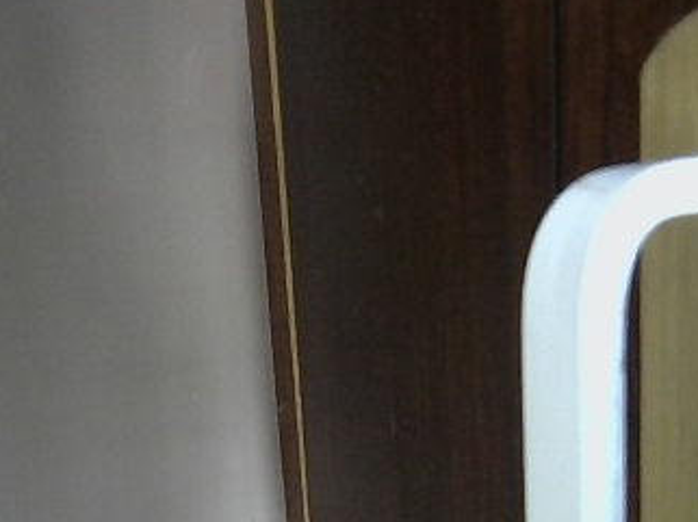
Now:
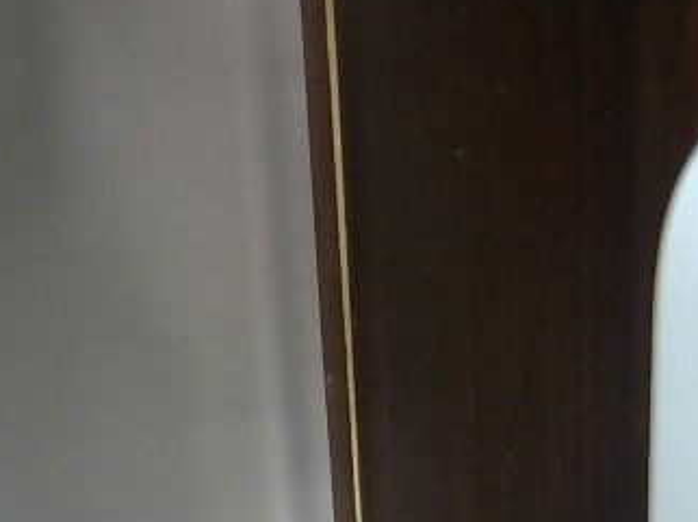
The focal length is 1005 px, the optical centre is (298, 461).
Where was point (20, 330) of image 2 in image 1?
[2, 364]
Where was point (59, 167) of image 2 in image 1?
[37, 223]
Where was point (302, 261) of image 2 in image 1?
[255, 303]
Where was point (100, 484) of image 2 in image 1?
[73, 500]
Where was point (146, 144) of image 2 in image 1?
[114, 202]
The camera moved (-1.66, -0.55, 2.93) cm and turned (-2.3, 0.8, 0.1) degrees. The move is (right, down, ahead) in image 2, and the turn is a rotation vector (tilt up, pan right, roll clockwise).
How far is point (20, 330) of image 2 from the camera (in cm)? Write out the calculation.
Match in image 1: (2, 364)
Lens distortion: small
Without the rotation = (2, 364) rotated by (2.3, -0.8, -0.1) degrees = (-15, 323)
Shift in x = -15 − 20 = -35 px
Pixels from centre = -15 − 298 = -313 px
Depth = (focal length × move right − pixels from centre × move ahead) / shift = (1005 × (-1.66) − (-313) × 2.93) / (-35) = (-1668.3 − (-917.09)) / (-35) = -751.21 / (-35) = 21.5 cm
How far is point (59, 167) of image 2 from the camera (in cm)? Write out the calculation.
Match in image 1: (37, 223)
Lens distortion: small
Without the rotation = (37, 223) rotated by (2.3, -0.8, -0.1) degrees = (19, 179)
Shift in x = 19 − 59 = -40 px
Pixels from centre = 19 − 298 = -279 px
Depth = (focal length × move right − pixels from centre × move ahead) / shift = (1005 × (-1.66) − (-279) × 2.93) / (-40) = (-1668.3 − (-817.47)) / (-40) = -850.83 / (-40) = 21.3 cm
